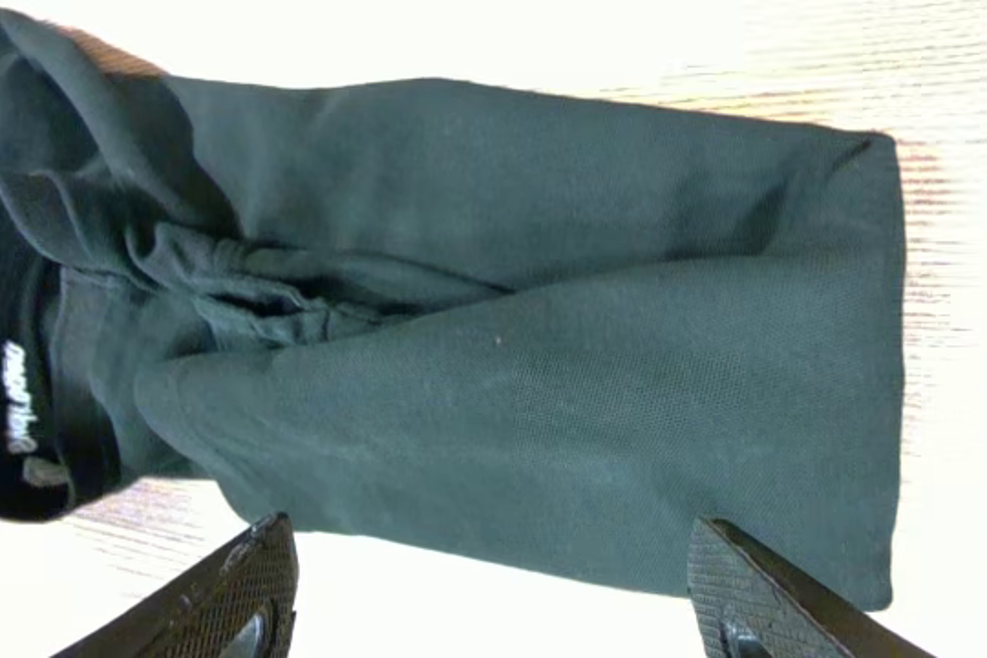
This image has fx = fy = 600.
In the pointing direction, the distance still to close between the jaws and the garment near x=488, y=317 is 8.7 centimetres.
